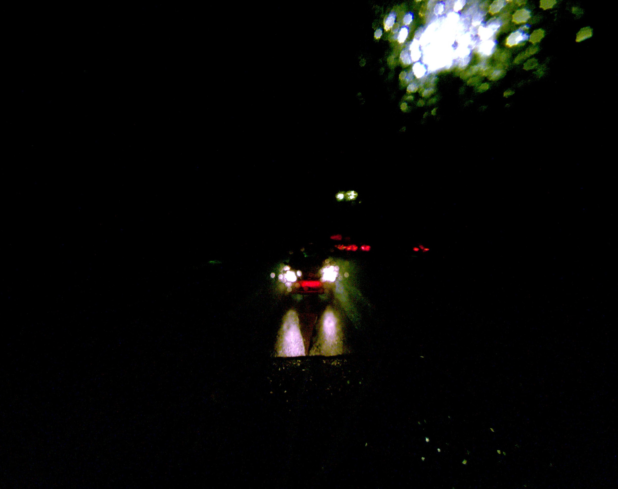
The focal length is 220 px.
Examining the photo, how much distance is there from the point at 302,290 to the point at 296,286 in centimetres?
22

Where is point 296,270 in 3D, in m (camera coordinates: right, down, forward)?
(-0.43, 0.73, 6.68)

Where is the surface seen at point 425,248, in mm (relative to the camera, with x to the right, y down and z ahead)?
(14152, 182, 26581)

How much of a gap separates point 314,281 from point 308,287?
0.75 feet

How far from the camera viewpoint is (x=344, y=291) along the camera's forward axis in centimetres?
776

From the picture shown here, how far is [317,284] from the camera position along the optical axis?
6362mm

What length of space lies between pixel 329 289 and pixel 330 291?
0.27ft

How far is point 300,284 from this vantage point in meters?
6.26

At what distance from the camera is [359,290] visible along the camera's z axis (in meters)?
7.73

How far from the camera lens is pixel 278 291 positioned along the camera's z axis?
7.99 m

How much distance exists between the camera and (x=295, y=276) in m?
6.44

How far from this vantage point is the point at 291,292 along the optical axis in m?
6.29

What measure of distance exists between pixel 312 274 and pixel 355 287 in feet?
9.11

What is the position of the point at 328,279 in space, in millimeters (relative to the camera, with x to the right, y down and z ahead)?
(569, 974, 6583)

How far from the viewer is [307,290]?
629 cm

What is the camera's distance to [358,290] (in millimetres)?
7862
